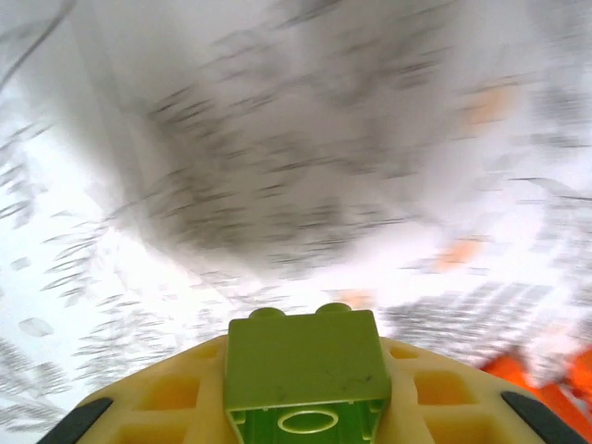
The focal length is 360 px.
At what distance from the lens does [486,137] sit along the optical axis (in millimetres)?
107

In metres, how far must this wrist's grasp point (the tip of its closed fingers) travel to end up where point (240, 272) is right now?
0.032

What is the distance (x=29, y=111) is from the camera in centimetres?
6.9

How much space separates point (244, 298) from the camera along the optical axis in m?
0.118

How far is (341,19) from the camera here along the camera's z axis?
0.075m

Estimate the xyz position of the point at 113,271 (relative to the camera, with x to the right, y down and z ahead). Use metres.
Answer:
(-0.050, 0.013, 0.097)

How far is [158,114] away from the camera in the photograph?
0.250 feet

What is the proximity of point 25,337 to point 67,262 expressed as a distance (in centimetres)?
3.1

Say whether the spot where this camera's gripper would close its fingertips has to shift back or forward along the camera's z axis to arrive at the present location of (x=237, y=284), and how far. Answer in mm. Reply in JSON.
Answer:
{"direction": "forward", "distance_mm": 19}

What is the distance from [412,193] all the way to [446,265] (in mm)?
44

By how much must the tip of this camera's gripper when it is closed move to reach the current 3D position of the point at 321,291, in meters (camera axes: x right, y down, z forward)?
(0.006, -0.010, 0.034)

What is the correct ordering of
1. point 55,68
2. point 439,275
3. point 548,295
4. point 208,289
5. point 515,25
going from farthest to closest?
point 548,295, point 439,275, point 208,289, point 515,25, point 55,68

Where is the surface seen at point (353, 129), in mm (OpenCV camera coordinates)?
(14, -24, 92)

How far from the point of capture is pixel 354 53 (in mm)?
81

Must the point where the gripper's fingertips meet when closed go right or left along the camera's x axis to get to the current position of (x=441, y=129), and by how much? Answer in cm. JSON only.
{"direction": "right", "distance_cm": 3.8}

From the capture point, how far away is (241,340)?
0.074m

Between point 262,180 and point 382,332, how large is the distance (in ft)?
0.319

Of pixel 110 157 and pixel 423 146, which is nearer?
pixel 110 157

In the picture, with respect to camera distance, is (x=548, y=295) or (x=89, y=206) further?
(x=548, y=295)

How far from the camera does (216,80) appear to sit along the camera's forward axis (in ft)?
0.248

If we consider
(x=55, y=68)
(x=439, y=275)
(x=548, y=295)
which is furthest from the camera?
(x=548, y=295)

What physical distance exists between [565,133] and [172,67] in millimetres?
120

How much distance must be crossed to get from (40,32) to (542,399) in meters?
0.342

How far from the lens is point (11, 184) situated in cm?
7.6

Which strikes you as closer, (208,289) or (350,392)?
(350,392)

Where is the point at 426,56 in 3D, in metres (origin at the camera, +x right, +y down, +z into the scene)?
(0.031, -0.040, 0.086)

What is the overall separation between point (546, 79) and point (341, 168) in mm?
63
